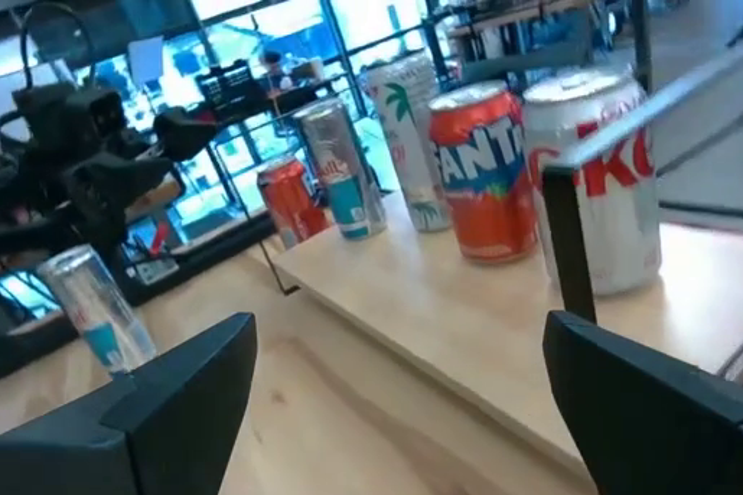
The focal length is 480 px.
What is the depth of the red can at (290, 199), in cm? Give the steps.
Actual size ~ 5.0 cm
Opposite edges: (270, 209), (307, 192)
Apparent size = sqrt((307 - 270)**2 + (209 - 192)**2) = 41 px
Distance = focal length * actual size / apparent size = 480 * 5.0 / 41 = 58.5 cm
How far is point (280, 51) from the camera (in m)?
3.451
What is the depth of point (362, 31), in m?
3.591
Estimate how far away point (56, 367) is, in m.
0.574
